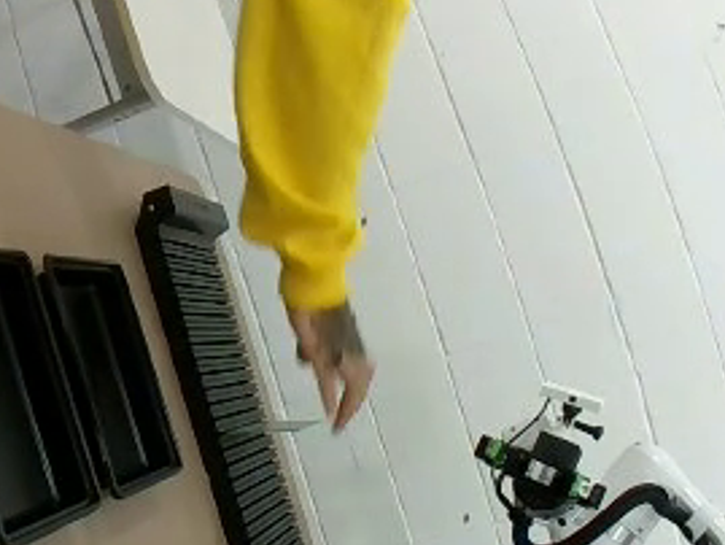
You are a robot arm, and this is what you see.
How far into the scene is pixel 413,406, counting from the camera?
Maybe 82.9 inches.

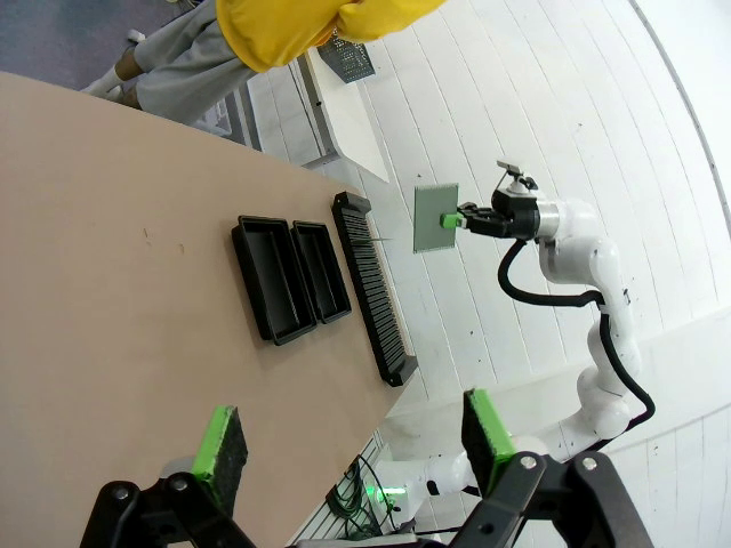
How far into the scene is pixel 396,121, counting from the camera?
Maybe 83.8 inches.

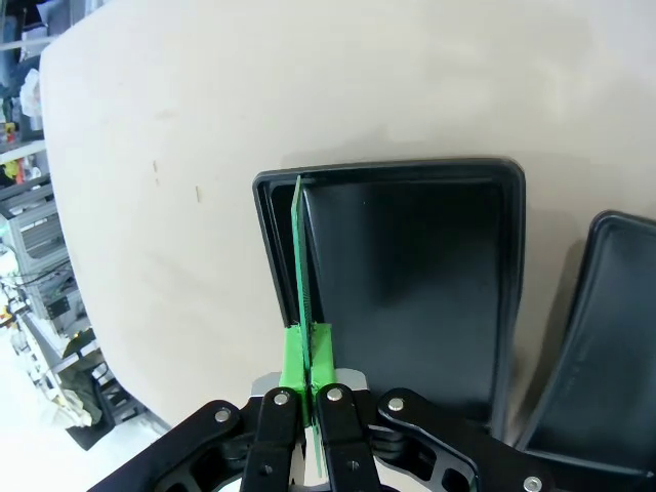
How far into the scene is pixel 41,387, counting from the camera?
Maybe 61.0 inches.

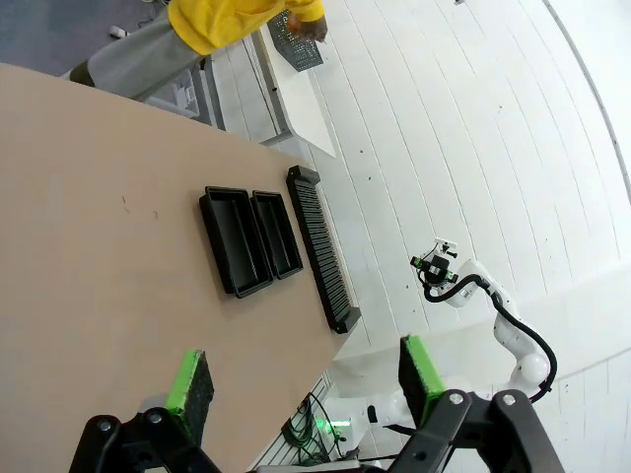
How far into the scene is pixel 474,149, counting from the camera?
Maybe 74.1 inches.

